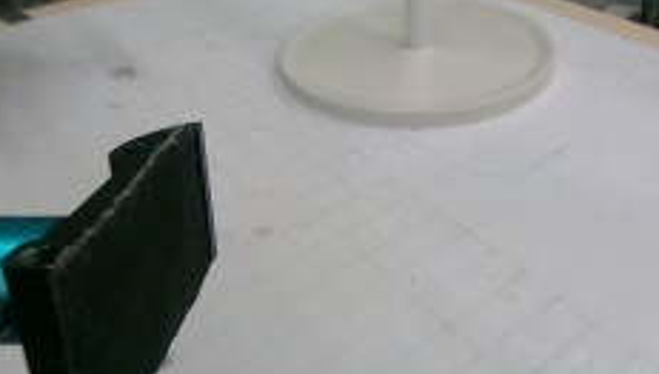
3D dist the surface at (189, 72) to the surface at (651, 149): 33.2 centimeters
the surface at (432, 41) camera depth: 45.8 centimeters
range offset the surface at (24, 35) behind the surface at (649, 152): 23.7 centimeters
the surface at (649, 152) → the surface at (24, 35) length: 52.6 centimeters
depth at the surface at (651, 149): 34.0 centimeters
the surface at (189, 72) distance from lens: 48.2 centimeters
